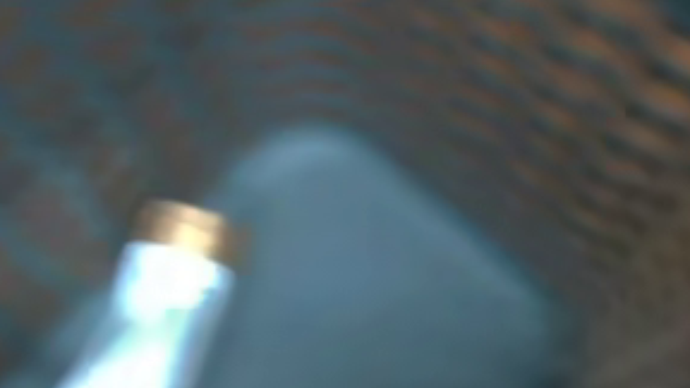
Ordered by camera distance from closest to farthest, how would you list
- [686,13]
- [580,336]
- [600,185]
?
[686,13]
[600,185]
[580,336]

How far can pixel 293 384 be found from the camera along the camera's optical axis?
0.420m

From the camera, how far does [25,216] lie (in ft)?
1.179

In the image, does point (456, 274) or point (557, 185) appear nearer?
point (557, 185)

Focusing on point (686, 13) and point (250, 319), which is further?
point (250, 319)

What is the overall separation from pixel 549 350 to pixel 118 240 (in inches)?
9.40

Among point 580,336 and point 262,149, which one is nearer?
point 580,336

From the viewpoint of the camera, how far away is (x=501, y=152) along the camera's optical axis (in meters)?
0.371

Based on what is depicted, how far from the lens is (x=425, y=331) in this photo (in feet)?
1.406

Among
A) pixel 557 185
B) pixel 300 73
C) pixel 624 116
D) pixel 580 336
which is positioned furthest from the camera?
pixel 300 73

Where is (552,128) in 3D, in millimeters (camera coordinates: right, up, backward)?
(88, 27, -330)

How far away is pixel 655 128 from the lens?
0.280 metres

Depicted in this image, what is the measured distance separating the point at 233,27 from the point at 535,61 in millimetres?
149

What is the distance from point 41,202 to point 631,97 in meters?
0.256

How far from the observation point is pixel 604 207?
333mm

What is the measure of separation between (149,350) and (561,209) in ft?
0.717

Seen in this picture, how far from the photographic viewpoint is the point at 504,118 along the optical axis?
352 mm

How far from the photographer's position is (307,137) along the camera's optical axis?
47.7 cm

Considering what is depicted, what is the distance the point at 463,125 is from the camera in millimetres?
384

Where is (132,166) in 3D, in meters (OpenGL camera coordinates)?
(-0.103, 0.012, -0.393)

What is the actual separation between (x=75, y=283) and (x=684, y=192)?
30.2 cm

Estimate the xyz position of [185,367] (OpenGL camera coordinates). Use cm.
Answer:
(-8.7, -9.6, -42.8)

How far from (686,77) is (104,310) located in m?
0.322
